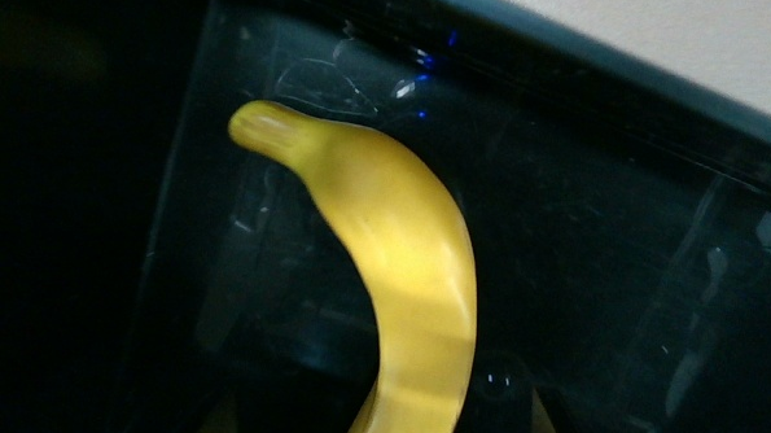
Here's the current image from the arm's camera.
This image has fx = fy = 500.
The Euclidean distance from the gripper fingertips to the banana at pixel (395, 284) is 4.0 cm.
